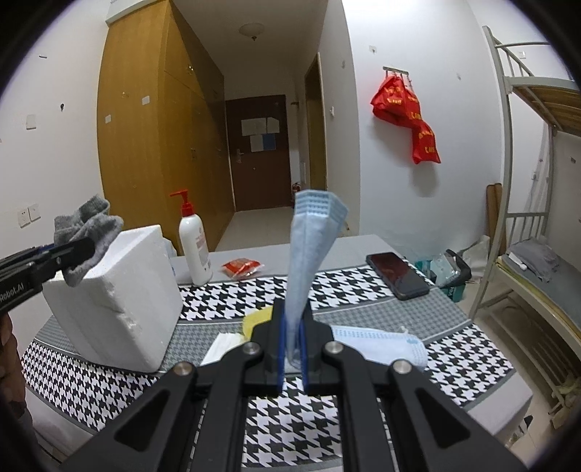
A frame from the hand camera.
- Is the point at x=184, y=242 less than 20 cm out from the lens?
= nope
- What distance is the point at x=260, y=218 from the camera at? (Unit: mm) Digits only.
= 3451
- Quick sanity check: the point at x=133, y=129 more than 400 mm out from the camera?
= yep
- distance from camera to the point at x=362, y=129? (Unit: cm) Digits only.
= 115.9
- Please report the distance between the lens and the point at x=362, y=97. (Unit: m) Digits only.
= 1.074
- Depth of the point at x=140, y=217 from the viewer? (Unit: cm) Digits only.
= 133.7
